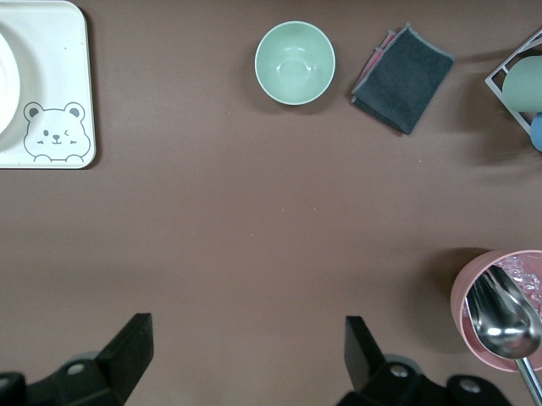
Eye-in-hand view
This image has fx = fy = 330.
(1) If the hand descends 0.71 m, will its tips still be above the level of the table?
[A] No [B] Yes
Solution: A
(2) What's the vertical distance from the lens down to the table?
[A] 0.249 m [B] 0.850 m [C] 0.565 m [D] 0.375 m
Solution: C
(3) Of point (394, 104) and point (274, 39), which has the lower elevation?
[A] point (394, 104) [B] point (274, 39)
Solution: A
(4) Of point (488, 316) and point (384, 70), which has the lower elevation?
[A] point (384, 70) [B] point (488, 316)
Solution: A
